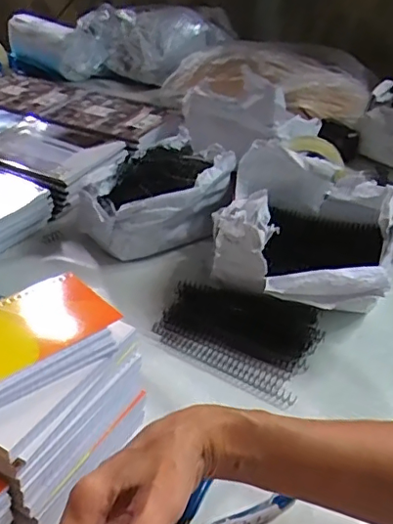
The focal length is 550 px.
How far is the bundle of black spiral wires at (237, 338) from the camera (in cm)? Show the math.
Edges: (172, 296), (306, 363)
True size ≈ 15.8 cm
Size in pixels = √((306 - 172)² + (363 - 296)²) = 150 px
Depth = focal length · true size / size in pixels = 550 · 15.8 / 150 = 57.9 cm
